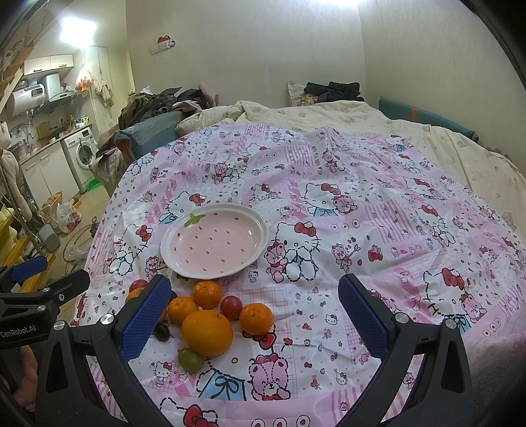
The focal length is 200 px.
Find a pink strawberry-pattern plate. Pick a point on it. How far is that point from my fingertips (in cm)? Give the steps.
Where the fingertips would meet: at (256, 274), depth ≈ 12.9 cm
Pink strawberry-pattern plate: at (213, 242), depth ≈ 38.1 cm
Ahead = object depth − fingertip depth = 38.1 − 12.9 = 25.2 cm
Right of the fingertips ≈ -8.0 cm
Down from the fingertips ≈ 1.0 cm
Total distance = √(ahead² + right² + down²) = √(25.2² + (-8.0)² + 1.0²) = 26.5 cm
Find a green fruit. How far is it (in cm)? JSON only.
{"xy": [190, 359], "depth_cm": 18.5}
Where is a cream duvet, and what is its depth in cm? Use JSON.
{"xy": [329, 114], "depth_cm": 110.1}
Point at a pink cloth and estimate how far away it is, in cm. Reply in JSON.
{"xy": [361, 230], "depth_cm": 34.2}
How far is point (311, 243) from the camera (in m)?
0.335
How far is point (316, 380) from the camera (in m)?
0.162
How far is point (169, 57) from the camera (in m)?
1.180
